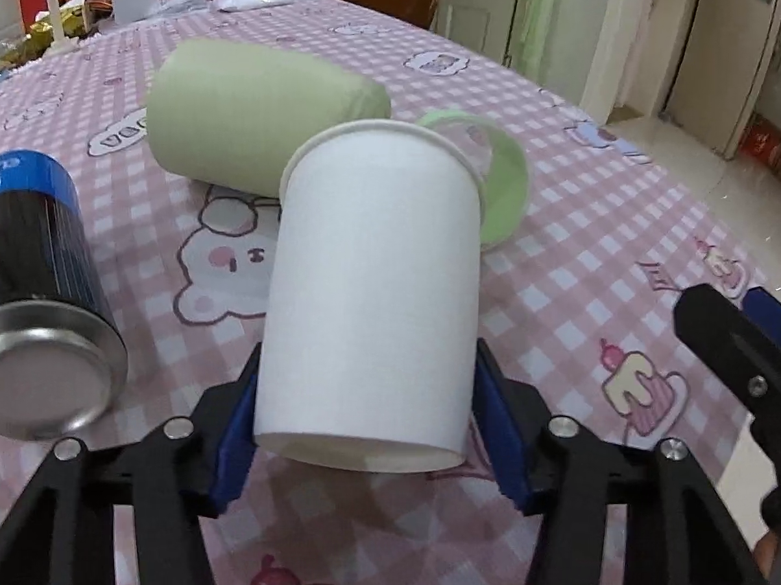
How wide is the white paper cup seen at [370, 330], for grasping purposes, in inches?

about 2.1in

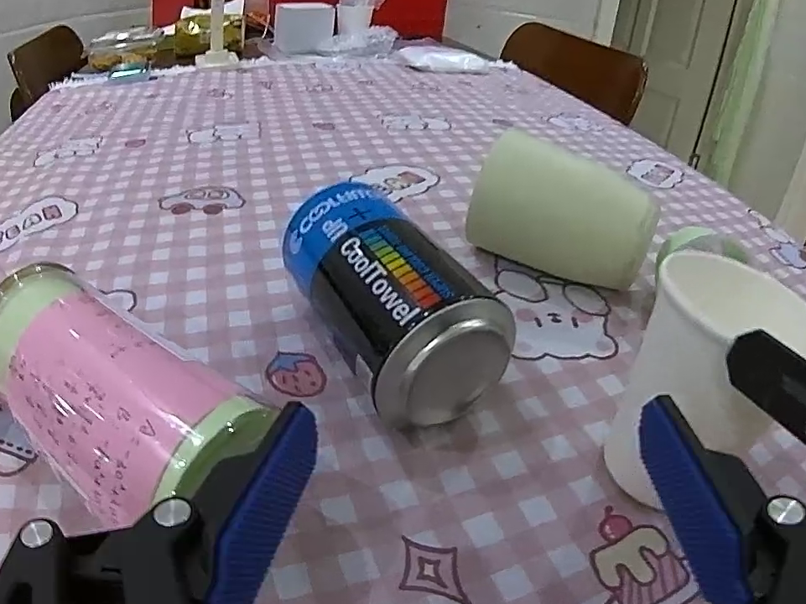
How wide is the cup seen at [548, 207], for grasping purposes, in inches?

about 2.8in

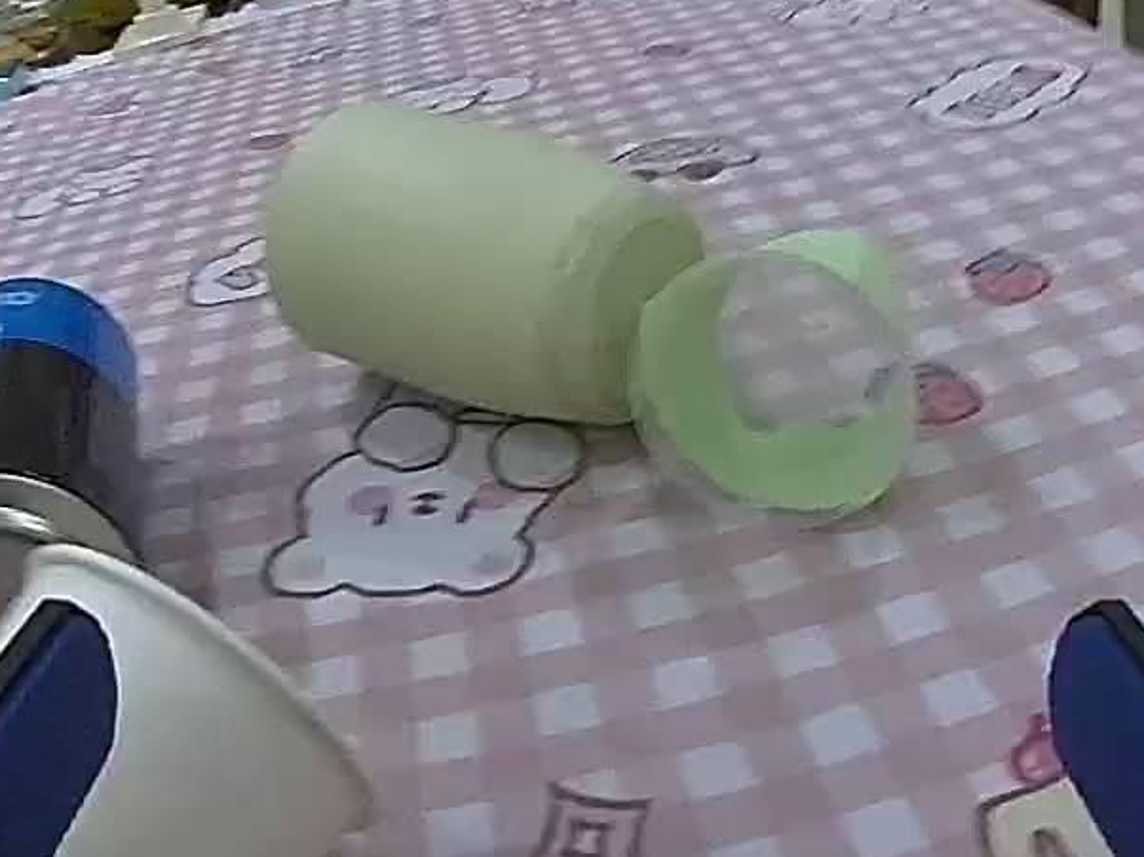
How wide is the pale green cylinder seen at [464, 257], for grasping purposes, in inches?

about 2.8in

